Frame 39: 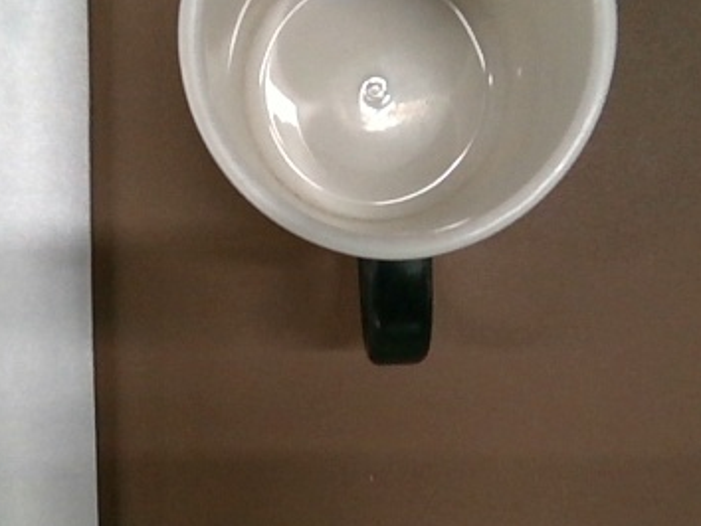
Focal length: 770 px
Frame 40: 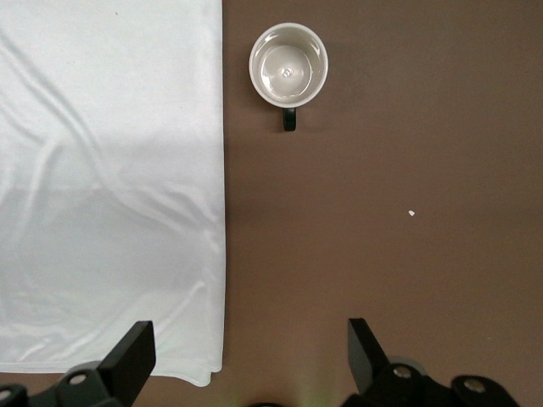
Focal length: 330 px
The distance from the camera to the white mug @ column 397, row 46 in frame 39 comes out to twenty-five centimetres.
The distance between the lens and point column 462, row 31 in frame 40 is forty-five centimetres.
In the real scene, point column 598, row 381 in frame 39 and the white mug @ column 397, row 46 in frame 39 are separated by thirteen centimetres, point to point.
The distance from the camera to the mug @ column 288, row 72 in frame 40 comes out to forty-seven centimetres.
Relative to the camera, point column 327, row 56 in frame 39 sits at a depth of twenty-five centimetres.
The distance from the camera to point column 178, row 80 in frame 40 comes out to forty-eight centimetres.
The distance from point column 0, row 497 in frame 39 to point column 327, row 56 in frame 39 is nineteen centimetres.
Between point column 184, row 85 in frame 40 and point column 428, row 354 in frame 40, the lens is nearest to point column 184, row 85 in frame 40.
